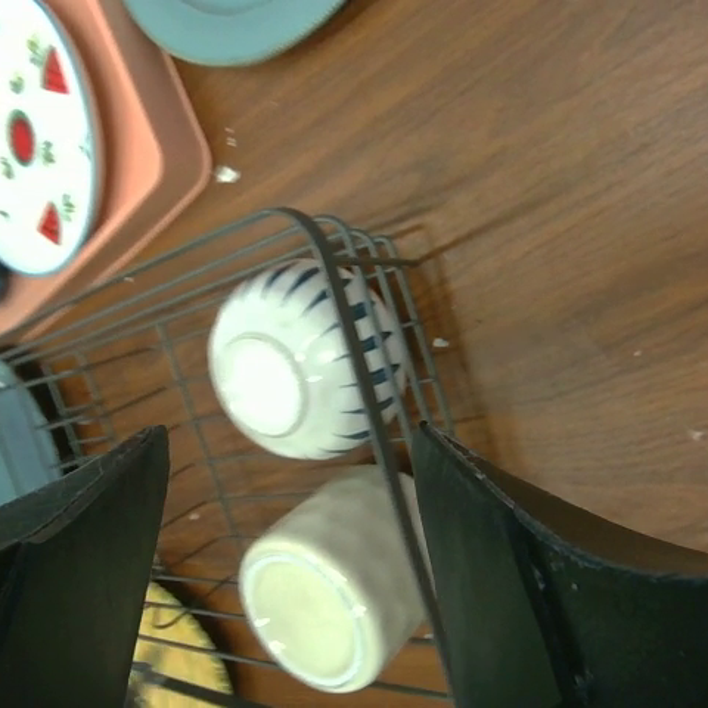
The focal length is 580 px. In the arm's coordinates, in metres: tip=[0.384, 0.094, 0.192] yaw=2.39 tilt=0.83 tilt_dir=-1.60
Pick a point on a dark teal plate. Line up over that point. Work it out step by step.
Dark teal plate: at (211, 33)
Where the gripper would land: (504, 314)
Error right in the image: about -0.167 m
Error up in the image: about 0.145 m
Image right, in the arm's axes = (cos(yaw), sin(yaw)) = (cos(2.39), sin(2.39)) = (-0.731, 0.683)
Image up, in the arm's axes = (-sin(yaw), cos(yaw)) = (-0.683, -0.731)
Move = error right * image right + error up * image up = -0.167 * (-0.731, 0.683) + 0.145 * (-0.683, -0.731) = (0.023, -0.220) m
Target = tip + move = (0.384, 0.094) + (0.023, -0.220) = (0.407, -0.126) m
Length of the move = sqrt(0.023^2 + (-0.220)^2) = 0.221 m
Lined up already (within 0.02 m)? 0.221 >= 0.02, so no
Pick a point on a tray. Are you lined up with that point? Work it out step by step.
Tray: at (158, 162)
Where the gripper would land: (504, 314)
Error right in the image: about -0.198 m
Error up in the image: about 0.075 m
Image right, in the arm's axes = (cos(yaw), sin(yaw)) = (cos(2.39), sin(2.39)) = (-0.731, 0.683)
Image up, in the arm's axes = (-sin(yaw), cos(yaw)) = (-0.683, -0.731)
Move = error right * image right + error up * image up = -0.198 * (-0.731, 0.683) + 0.075 * (-0.683, -0.731) = (0.094, -0.190) m
Target = tip + move = (0.384, 0.094) + (0.094, -0.190) = (0.478, -0.096) m
Length of the move = sqrt(0.094^2 + (-0.190)^2) = 0.212 m
Lined up (within 0.02 m)? 0.212 >= 0.02, so no
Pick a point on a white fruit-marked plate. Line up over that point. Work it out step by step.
White fruit-marked plate: at (21, 133)
Where the gripper would land: (504, 314)
Error right in the image: about -0.359 m
Error up in the image: about 0.103 m
Image right, in the arm's axes = (cos(yaw), sin(yaw)) = (cos(2.39), sin(2.39)) = (-0.731, 0.683)
Image up, in the arm's axes = (-sin(yaw), cos(yaw)) = (-0.683, -0.731)
Move = error right * image right + error up * image up = -0.359 * (-0.731, 0.683) + 0.103 * (-0.683, -0.731) = (0.192, -0.320) m
Target = tip + move = (0.384, 0.094) + (0.192, -0.320) = (0.576, -0.226) m
Length of the move = sqrt(0.192^2 + (-0.320)^2) = 0.373 m
Lined up already (within 0.02 m)? 0.373 >= 0.02, so no
